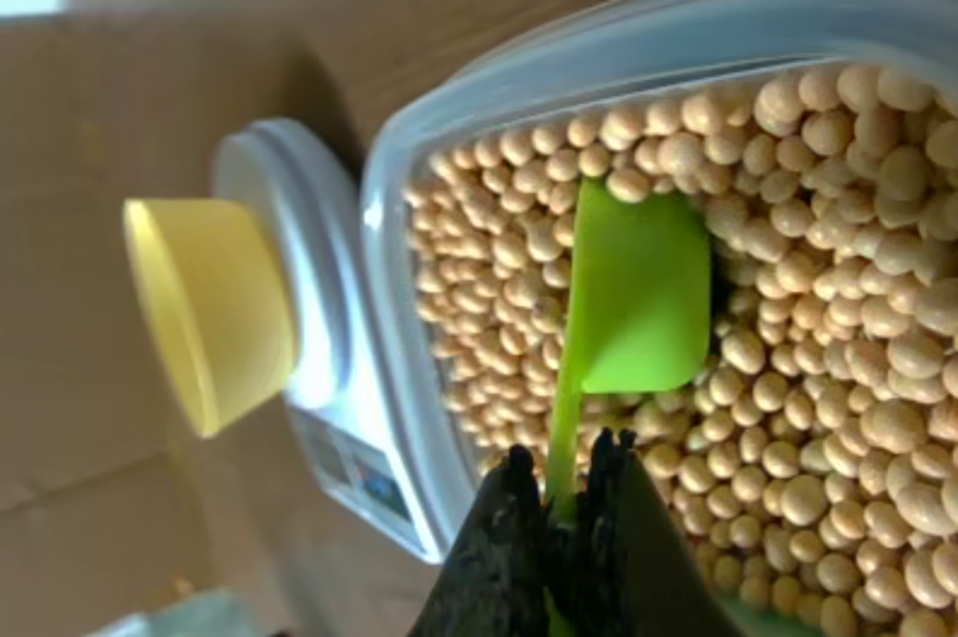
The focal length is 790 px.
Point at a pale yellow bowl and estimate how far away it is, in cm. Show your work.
Pixel: (208, 281)
Endpoints: (182, 201), (252, 409)
Apparent span = sqrt((252 - 182)^2 + (409 - 201)^2) = 219 px
Real span: about 10.0 cm
Distance from the camera = focal length * real span / apparent span = 790 * 10.0 / 219 = 36.1 cm
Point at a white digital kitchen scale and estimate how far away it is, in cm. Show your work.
Pixel: (375, 452)
Endpoints: (267, 122), (420, 557)
Apparent span = sqrt((420 - 267)^2 + (557 - 122)^2) = 461 px
Real span: about 22.2 cm
Distance from the camera = focal length * real span / apparent span = 790 * 22.2 / 461 = 38.0 cm
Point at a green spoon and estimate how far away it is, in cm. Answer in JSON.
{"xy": [638, 317], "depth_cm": 12.6}
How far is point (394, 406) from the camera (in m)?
0.350
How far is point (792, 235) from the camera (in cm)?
11.5
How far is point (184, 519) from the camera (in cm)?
109.8
